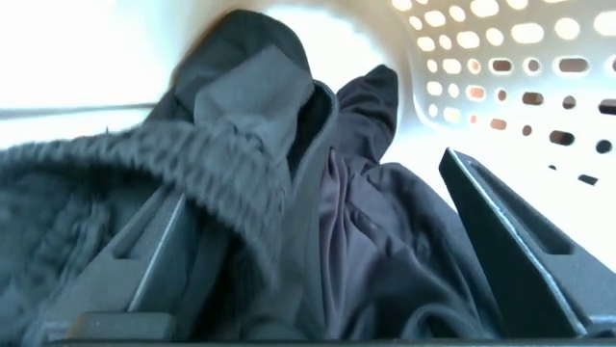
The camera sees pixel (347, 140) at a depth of 0.421 m.
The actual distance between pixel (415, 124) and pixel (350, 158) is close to 0.137 m.
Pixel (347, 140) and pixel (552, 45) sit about 0.230 m from each other.
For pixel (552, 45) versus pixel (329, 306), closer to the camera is pixel (329, 306).
